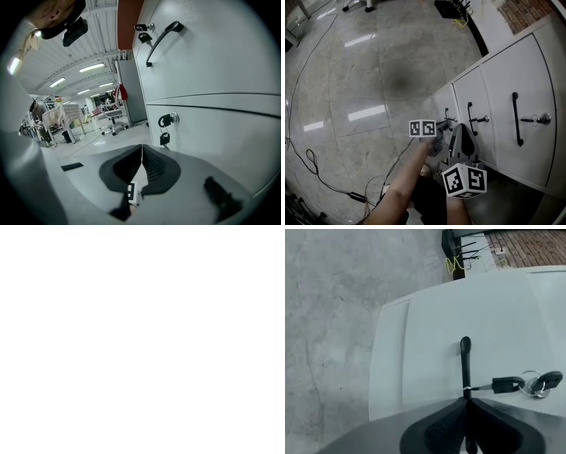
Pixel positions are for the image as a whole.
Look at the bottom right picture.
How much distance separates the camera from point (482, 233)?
2.899ft

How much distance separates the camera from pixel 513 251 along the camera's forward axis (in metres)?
0.671

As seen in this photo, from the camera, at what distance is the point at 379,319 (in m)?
0.244

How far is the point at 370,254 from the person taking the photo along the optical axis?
22.7cm

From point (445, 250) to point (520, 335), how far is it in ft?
2.780

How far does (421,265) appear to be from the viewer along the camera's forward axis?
419 millimetres

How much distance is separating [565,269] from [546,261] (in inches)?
38.90

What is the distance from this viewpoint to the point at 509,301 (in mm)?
113

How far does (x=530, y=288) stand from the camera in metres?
0.103

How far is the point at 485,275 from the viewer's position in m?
0.144

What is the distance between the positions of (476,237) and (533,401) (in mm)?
1443

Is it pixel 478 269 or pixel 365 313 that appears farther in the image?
pixel 478 269

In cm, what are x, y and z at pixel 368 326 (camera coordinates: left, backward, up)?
(10.8, -22.5, 2.7)

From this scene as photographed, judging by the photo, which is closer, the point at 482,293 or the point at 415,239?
the point at 482,293

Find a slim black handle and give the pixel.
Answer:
(465, 362)

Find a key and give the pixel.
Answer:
(508,384)

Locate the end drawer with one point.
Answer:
[422,346]

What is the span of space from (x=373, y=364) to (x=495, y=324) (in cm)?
20.3

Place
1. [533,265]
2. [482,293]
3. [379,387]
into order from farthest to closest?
[533,265] > [379,387] > [482,293]

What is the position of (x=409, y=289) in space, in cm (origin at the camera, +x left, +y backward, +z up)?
(5.3, -34.7, 15.2)
